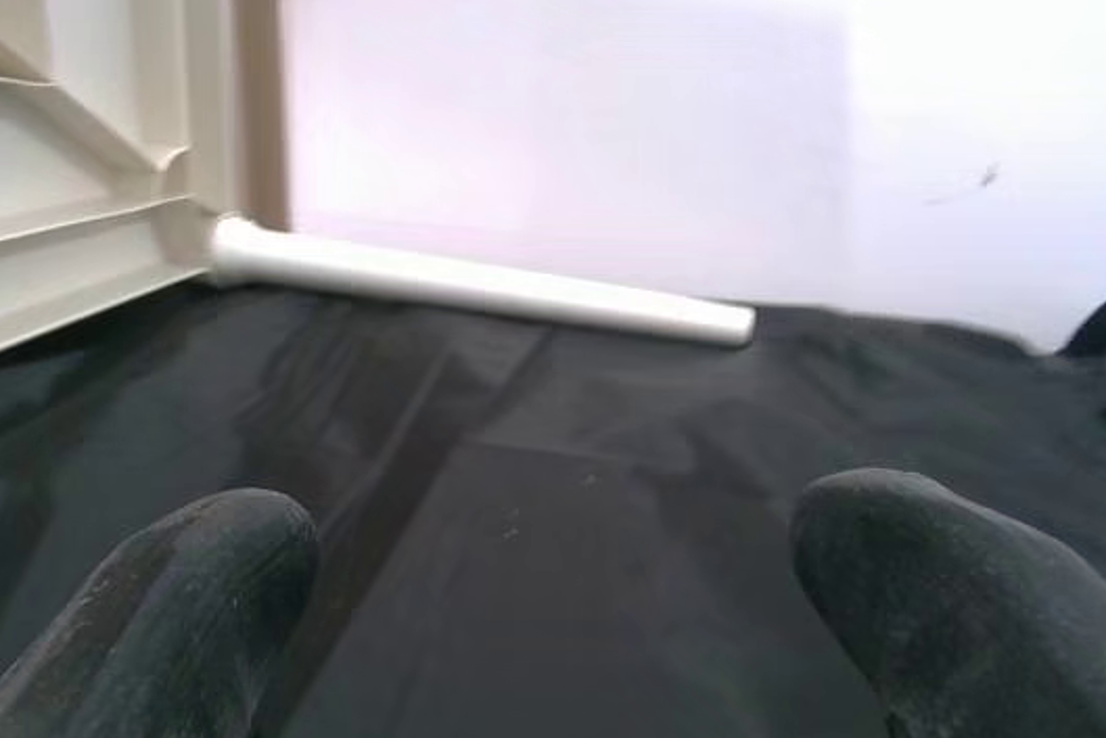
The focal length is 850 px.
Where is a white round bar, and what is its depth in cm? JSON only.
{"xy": [249, 251], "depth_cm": 56.2}
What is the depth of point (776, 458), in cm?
39.1
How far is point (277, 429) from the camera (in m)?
0.377
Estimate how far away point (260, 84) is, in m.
0.630
